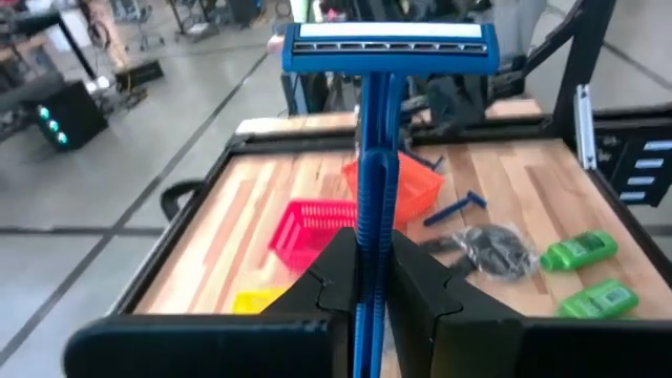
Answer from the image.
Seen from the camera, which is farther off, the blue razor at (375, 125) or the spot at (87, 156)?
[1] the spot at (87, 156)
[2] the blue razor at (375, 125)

1

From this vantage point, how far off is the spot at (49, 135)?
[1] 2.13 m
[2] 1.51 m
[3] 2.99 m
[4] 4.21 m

3

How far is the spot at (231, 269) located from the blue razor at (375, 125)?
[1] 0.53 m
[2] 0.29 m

1

